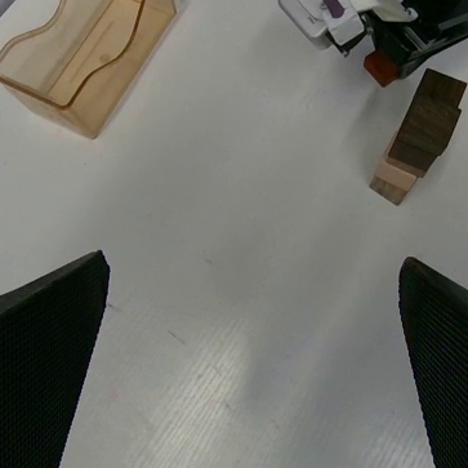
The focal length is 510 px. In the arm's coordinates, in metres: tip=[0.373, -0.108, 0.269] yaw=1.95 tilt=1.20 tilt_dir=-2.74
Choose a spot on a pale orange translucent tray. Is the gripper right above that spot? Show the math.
Pale orange translucent tray: pixel (70, 68)
Spot straight below the gripper: (282, 334)
Gap right in the image ≈ -0.199 m
Gap up in the image ≈ 0.241 m
Image right, in the arm's axes = (cos(yaw), sin(yaw)) = (cos(1.95), sin(1.95)) = (-0.370, 0.929)
Image up, in the arm's axes = (-sin(yaw), cos(yaw)) = (-0.929, -0.370)
Move = gap right · image right + gap up · image up = -0.199 · (-0.370, 0.929) + 0.241 · (-0.929, -0.370) = (-0.150, -0.274) m
Target = tip + move = (0.373, -0.108) + (-0.150, -0.274) = (0.223, -0.382) m
Distance to move = √((-0.150)² + (-0.274)²) = 0.312 m
Lined up (within 0.02 m)? 0.312 ≥ 0.02, so no
